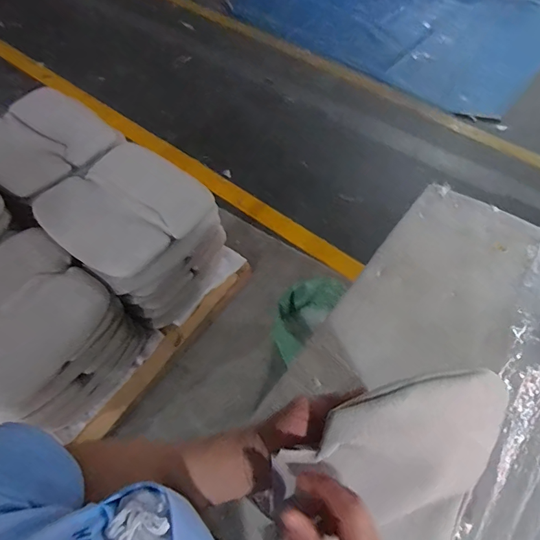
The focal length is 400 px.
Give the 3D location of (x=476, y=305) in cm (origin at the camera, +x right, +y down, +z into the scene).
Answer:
(43.1, 7.4, 83.8)

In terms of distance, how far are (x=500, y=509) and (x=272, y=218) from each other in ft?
4.927

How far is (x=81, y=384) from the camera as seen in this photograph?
3.836ft

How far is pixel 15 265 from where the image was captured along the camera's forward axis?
3.740 ft

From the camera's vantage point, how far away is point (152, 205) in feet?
4.409

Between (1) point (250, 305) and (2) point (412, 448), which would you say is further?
(1) point (250, 305)

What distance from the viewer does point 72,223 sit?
48.67 inches

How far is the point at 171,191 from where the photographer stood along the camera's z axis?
1358 millimetres

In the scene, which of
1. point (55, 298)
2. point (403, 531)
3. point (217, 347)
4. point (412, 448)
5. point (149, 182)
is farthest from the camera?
point (217, 347)

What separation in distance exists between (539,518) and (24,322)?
4.030 feet

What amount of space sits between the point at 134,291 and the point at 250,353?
57.4 cm

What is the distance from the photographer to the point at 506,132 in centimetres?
244.1

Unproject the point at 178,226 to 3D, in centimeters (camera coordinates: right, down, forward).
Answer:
(-31.9, -15.0, 139.2)

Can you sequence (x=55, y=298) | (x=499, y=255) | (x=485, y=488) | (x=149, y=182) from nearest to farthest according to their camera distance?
(x=485, y=488) < (x=499, y=255) < (x=55, y=298) < (x=149, y=182)

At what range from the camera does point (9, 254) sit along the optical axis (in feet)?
3.807

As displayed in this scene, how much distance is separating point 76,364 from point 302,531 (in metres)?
0.978

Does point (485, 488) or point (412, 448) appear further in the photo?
point (485, 488)

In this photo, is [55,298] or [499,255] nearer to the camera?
[499,255]

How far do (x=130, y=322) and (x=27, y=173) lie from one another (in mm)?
692

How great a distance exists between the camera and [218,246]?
142.9cm

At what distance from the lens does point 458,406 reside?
37.0 centimetres

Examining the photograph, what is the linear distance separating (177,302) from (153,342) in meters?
0.177

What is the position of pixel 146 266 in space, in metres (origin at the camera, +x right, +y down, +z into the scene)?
(-0.361, -0.010, 1.172)
